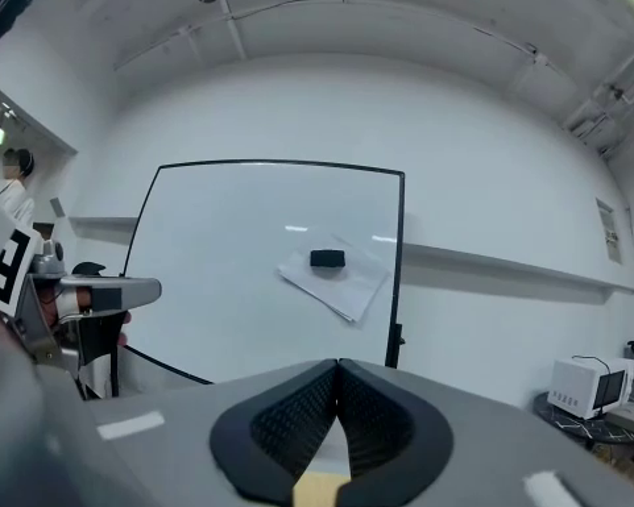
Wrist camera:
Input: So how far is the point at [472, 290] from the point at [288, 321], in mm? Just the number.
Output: 948
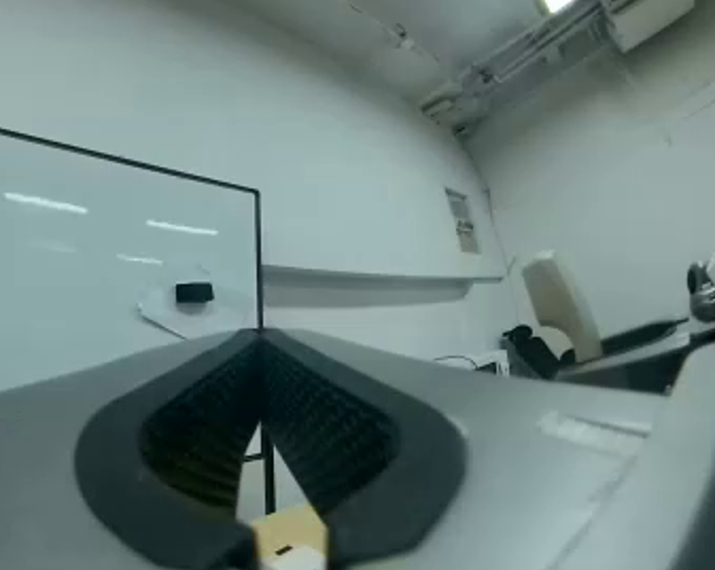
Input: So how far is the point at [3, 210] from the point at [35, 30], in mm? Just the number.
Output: 969
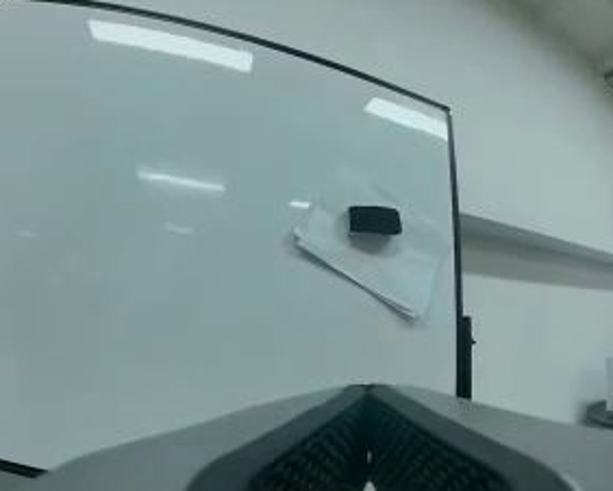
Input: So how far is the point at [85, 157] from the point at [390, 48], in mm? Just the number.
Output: 1068
